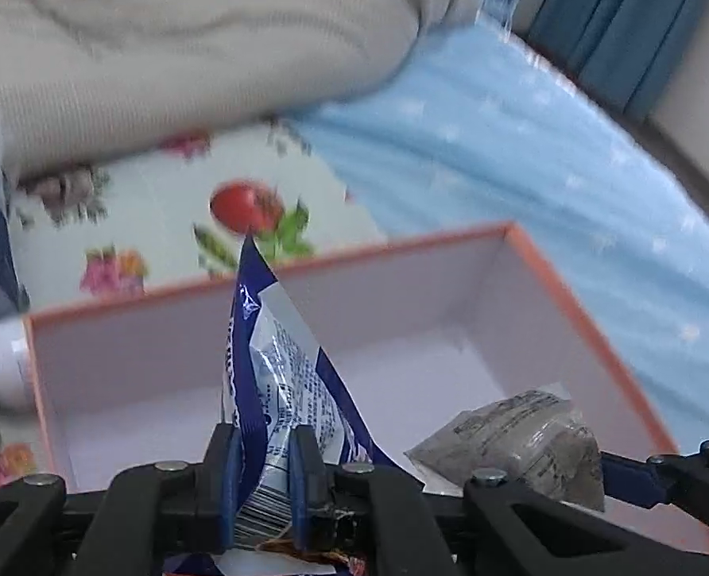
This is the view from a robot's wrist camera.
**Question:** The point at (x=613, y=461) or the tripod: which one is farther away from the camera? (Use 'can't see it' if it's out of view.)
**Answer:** can't see it

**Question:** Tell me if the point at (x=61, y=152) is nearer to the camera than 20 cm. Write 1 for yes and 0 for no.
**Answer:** 0

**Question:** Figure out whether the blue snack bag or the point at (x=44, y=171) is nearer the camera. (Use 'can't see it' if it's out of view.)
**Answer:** blue snack bag

